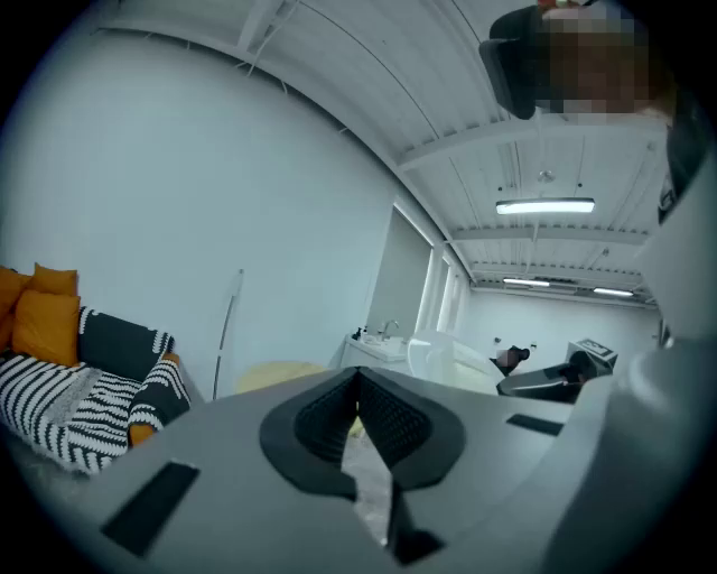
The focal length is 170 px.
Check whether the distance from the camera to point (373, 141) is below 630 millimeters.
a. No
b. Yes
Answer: a.
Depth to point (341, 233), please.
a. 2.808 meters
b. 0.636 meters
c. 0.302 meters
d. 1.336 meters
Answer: d.
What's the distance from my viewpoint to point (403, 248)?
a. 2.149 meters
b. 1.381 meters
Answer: a.
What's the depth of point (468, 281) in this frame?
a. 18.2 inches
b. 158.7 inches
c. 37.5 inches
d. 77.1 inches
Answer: b.
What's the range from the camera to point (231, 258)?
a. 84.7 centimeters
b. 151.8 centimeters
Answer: a.
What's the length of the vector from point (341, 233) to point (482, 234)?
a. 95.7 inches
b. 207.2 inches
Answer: a.
